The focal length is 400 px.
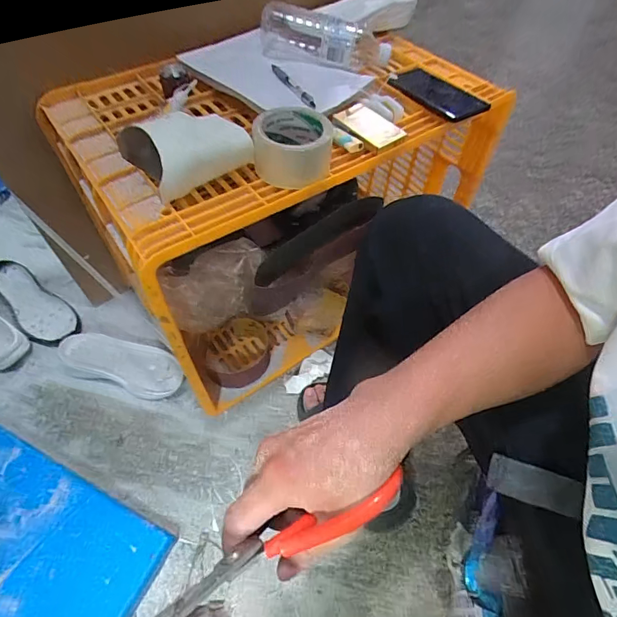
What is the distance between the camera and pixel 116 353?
840 mm

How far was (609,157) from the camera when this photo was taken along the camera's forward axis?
1.32 m

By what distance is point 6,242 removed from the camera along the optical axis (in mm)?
1030

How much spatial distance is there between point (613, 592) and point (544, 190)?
126.4 centimetres

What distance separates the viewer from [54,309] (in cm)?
89.8

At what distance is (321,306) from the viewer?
93.2cm

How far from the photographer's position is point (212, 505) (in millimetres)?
705

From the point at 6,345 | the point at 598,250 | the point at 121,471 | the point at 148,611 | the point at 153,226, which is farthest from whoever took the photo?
the point at 6,345

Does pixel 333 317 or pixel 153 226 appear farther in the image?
pixel 333 317

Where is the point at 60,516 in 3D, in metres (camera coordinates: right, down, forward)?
(-0.400, 0.336, 0.645)

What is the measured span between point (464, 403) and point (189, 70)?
0.60 meters

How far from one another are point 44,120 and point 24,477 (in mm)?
588

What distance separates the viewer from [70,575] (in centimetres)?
60.5

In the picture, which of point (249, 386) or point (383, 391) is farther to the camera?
point (249, 386)

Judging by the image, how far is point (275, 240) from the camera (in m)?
0.97

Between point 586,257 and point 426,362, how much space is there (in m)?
0.13

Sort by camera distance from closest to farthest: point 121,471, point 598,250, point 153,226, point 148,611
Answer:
point 598,250, point 153,226, point 148,611, point 121,471

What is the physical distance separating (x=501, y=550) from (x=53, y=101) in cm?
86.9

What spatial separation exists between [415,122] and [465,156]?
7.89 inches

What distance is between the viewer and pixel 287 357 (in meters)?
0.86

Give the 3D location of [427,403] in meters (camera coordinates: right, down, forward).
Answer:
(0.082, 0.065, 0.274)

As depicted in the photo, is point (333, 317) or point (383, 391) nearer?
point (383, 391)

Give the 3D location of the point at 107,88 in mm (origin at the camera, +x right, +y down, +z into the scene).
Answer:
(-313, -343, 622)
